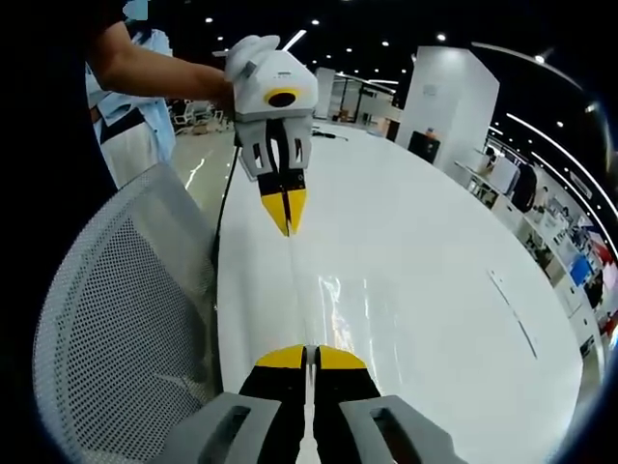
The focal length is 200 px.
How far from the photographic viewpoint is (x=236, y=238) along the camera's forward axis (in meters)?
0.335

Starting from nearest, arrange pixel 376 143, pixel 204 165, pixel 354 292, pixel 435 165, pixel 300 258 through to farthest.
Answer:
1. pixel 354 292
2. pixel 300 258
3. pixel 376 143
4. pixel 435 165
5. pixel 204 165

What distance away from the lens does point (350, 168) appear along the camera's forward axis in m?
0.680

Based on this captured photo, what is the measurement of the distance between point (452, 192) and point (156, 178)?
41.08 inches

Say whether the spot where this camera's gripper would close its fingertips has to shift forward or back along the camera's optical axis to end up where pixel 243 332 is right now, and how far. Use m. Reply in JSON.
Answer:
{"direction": "forward", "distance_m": 0.090}

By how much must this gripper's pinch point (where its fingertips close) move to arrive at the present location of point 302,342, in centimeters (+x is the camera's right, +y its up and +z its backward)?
(-1.9, -5.9, -9.2)

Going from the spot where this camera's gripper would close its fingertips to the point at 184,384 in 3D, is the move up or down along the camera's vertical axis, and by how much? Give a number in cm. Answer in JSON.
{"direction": "down", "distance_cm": 8.2}

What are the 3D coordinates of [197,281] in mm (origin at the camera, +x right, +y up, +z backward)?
(-155, -49, -246)

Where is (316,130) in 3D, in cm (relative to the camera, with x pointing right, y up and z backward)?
(4.7, 79.2, -122.0)

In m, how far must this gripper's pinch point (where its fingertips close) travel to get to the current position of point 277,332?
0.119

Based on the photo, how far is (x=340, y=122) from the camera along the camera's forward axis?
201.11 inches

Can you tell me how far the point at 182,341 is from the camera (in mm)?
169

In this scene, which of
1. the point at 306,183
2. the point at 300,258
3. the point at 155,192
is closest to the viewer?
the point at 155,192

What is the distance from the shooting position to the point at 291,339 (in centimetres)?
22.0

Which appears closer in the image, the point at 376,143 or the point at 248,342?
the point at 248,342

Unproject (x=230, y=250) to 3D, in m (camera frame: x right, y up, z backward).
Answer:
(-0.128, -0.008, -0.311)

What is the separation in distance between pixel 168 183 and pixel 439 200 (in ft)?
2.630

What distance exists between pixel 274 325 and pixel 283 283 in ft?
0.216

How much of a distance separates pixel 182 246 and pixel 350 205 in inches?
14.66

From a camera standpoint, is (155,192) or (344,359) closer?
(344,359)

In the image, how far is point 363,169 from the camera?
27.53 inches

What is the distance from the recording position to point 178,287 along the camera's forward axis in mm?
205

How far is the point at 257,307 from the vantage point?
245 millimetres

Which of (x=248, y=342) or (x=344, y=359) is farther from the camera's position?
(x=248, y=342)

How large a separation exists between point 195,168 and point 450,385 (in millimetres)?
3034

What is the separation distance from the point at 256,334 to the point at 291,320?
47mm

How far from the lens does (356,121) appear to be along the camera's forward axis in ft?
16.928
